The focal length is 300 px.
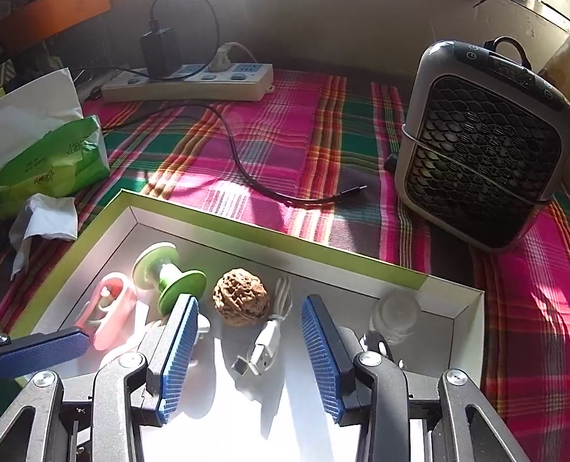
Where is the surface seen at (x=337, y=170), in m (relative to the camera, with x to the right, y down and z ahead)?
(0.046, -0.052, 0.254)

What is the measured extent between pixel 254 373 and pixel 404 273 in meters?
0.097

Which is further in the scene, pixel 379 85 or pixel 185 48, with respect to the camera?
pixel 185 48

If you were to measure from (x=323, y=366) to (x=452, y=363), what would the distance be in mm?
109

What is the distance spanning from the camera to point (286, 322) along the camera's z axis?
0.166 meters

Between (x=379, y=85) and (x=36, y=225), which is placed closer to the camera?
(x=36, y=225)

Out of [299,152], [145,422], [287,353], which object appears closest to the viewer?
[145,422]

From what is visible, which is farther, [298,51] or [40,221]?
[298,51]

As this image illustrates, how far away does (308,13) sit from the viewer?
15.20 inches

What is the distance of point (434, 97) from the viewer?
0.153 m

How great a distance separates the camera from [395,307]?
153 millimetres

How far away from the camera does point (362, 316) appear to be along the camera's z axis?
0.554 feet

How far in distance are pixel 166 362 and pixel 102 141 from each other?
0.820 feet

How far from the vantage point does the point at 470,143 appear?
0.505ft

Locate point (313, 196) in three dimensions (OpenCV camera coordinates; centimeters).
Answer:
(2.2, -2.7, 23.4)

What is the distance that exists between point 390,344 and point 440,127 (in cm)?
13.3

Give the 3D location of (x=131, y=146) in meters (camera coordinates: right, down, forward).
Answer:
(-0.164, -0.093, 0.285)

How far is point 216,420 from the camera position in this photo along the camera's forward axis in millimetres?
129

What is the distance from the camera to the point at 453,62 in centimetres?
13.4

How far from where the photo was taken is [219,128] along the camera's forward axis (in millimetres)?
299

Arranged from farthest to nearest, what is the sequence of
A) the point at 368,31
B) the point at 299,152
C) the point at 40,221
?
the point at 368,31 → the point at 299,152 → the point at 40,221

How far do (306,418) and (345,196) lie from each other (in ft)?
0.527

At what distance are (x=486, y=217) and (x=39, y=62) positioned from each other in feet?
2.184
